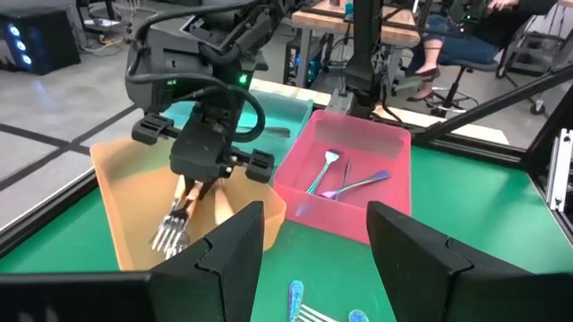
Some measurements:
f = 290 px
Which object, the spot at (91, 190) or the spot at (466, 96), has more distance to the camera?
The spot at (466, 96)

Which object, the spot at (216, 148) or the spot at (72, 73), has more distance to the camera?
The spot at (72, 73)

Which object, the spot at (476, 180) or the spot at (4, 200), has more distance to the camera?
The spot at (4, 200)

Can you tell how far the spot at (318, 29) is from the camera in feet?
Approx. 6.0 feet

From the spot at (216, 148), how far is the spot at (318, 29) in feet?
Approx. 5.7 feet

